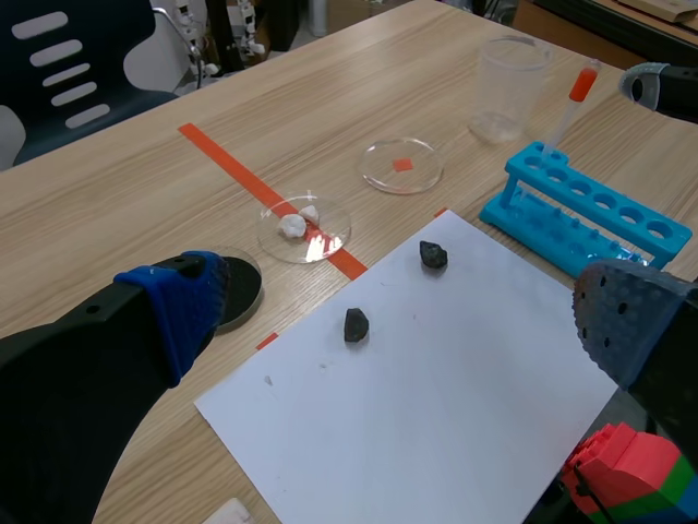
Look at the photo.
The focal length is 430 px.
Which of the point at <465, 252> and the white paper sheet near <436, 383> is at the greater distance from the camera?
Answer:
the point at <465, 252>
How far does the point at <575, 228> lie from the point of view of this shot?
Answer:
40.6 cm
Tell me the distance from the camera to the point at <485, 316>.
Answer:
36.2 cm
For the point at <95, 187> and the point at <273, 259>, whose distance to the camera is larger?
Answer:
the point at <95, 187>
Camera distance of the point at <161, 49>?
Answer:
172.0 cm
How much distance separates the camera from the point at <255, 329>?
Answer:
35.5 cm
How much is the distance from the point at <465, 252> to the point at <273, 259>?
Answer:
18.0 cm
